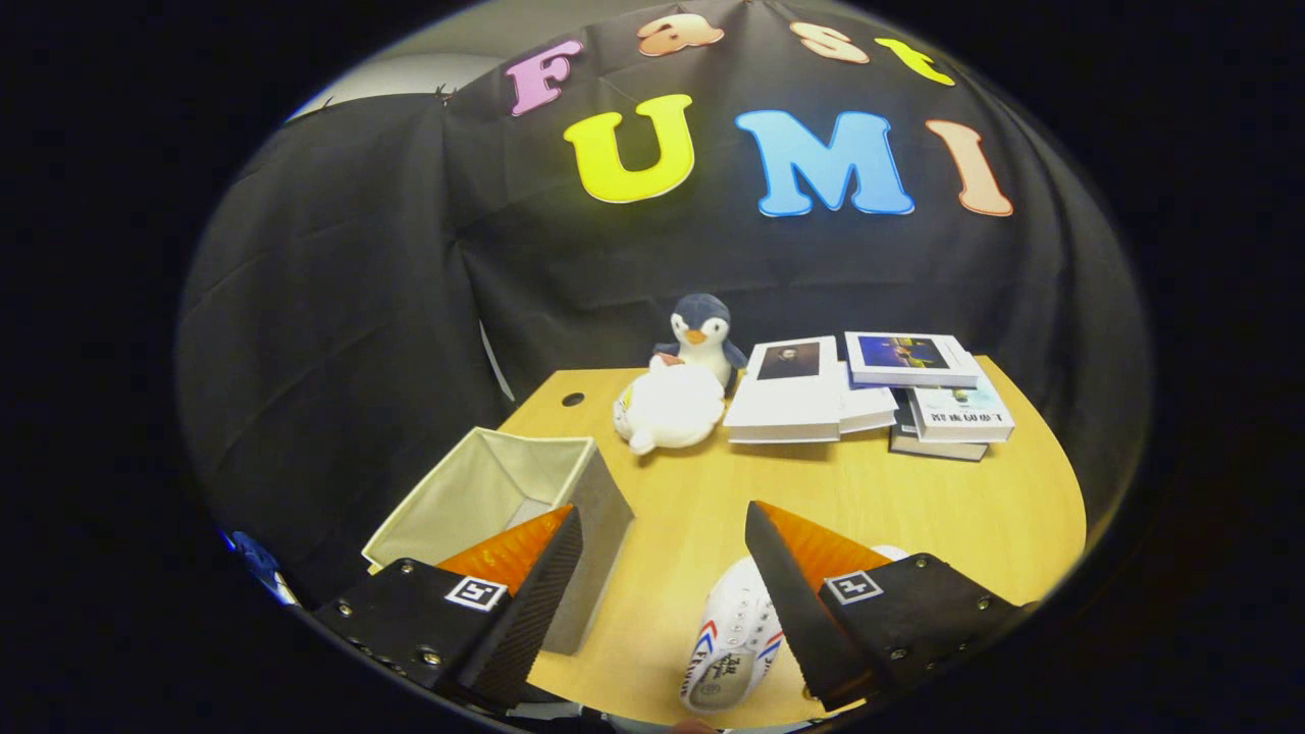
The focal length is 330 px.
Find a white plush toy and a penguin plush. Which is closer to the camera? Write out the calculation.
White plush toy: at (668, 409), depth ≈ 49.6 cm
Penguin plush: at (699, 319), depth ≈ 54.9 cm
Compare the depths: 49.6 < 54.9
Closer to the camera: white plush toy
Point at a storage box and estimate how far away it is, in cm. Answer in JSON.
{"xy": [505, 477], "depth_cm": 43.4}
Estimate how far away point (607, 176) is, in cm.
64.2
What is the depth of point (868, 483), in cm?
36.9
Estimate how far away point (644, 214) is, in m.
0.67
